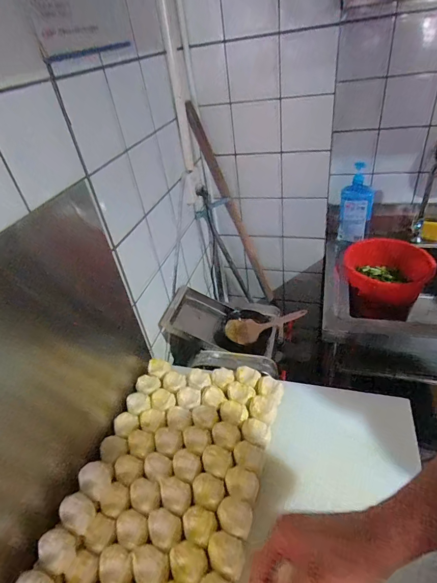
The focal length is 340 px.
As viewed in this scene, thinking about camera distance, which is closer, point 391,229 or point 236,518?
point 236,518

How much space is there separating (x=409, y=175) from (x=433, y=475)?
1186 mm

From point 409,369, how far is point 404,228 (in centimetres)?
52.2

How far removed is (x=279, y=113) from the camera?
3.327 ft

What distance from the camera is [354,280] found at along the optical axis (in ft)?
3.690

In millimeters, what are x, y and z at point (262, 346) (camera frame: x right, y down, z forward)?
(121, 152, 940)

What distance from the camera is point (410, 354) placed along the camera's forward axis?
1014 mm

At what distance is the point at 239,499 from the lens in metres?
0.574

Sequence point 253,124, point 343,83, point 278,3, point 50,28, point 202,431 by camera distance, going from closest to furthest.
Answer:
1. point 50,28
2. point 202,431
3. point 278,3
4. point 253,124
5. point 343,83

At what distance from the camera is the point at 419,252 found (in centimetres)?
123.1

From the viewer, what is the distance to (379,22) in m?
1.045

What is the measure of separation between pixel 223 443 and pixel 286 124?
916 millimetres

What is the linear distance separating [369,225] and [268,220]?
37.9 centimetres

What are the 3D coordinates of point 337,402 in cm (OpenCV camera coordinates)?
(26.1, 24.3, 74.1)

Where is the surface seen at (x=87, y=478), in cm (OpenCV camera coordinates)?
(-23.4, 33.6, 60.9)

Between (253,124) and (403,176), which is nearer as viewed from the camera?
(253,124)

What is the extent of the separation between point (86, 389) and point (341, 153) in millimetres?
1078

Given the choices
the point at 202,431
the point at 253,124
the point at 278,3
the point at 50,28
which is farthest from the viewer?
the point at 253,124

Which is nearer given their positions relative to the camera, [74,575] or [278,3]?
[74,575]

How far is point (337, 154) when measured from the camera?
1.154 m

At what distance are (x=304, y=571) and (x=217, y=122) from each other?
1.087m

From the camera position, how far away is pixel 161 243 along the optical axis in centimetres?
90.8

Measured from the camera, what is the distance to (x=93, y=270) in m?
0.933
